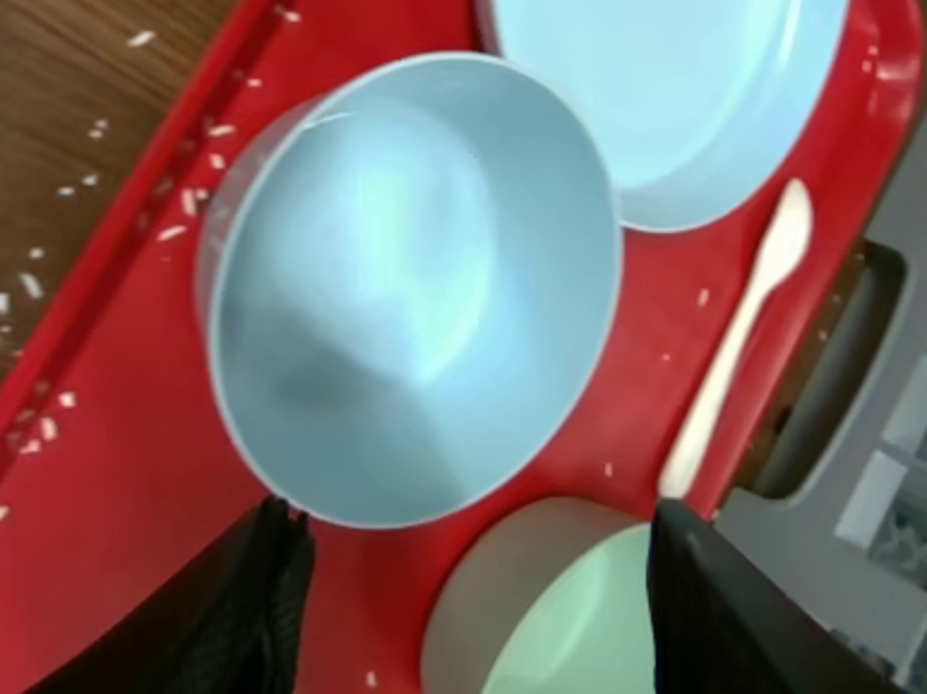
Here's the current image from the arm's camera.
Is the separation between the red tray seen at x=1, y=596 and the tool tip below 100 mm?
a. No
b. Yes
-> a.
From the wrist camera view, how far is the white spoon seen at x=784, y=246 from the fingertips?
a. 298 mm
b. 155 mm
-> a.
How far is the pale blue bowl seen at x=411, y=248 displaced sideways from the gripper fingers (millimeters)?
-> Left by 20 mm
how far ahead of the gripper tips is the pale blue bowl seen at x=411, y=248 along its axis
a. 143 mm
b. 39 mm
c. 93 mm
d. 60 mm
-> a.
